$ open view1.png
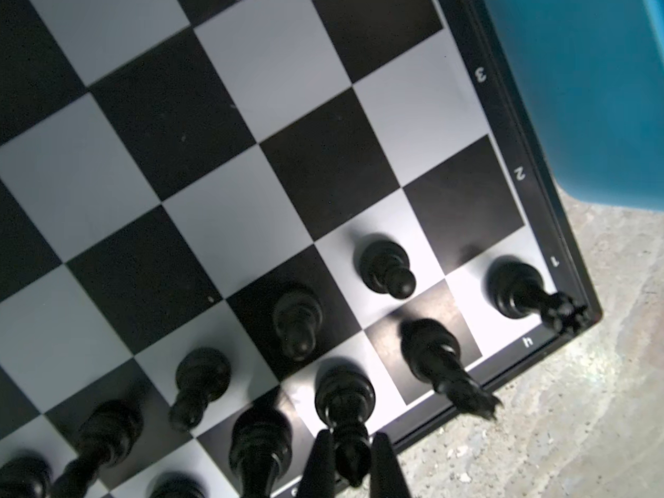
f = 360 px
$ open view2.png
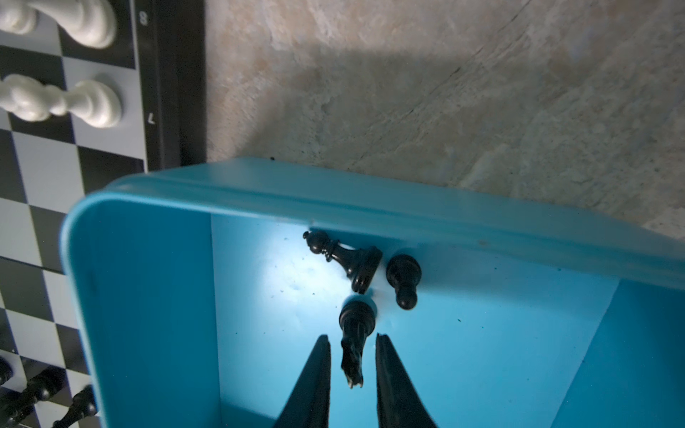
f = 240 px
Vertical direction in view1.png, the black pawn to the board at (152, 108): up.
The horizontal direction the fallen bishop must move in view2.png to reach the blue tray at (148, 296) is left.
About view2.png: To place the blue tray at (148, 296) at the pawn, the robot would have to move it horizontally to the right in the image.
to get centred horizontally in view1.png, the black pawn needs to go right.
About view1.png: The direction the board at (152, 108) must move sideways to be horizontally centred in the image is right.
